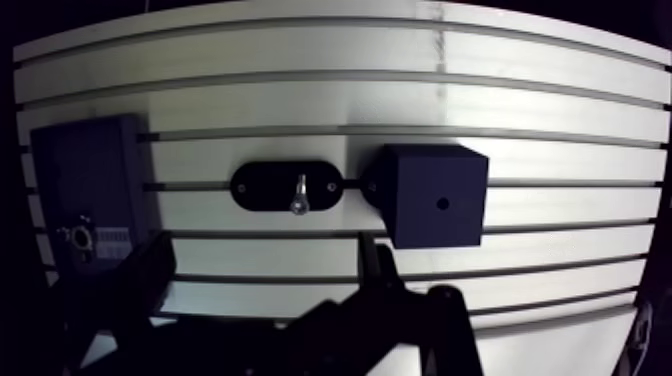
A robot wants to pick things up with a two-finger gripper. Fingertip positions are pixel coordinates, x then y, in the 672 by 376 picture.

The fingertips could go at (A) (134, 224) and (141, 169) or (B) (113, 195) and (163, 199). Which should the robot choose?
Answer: B

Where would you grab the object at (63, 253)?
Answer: [[38, 215], [71, 212]]

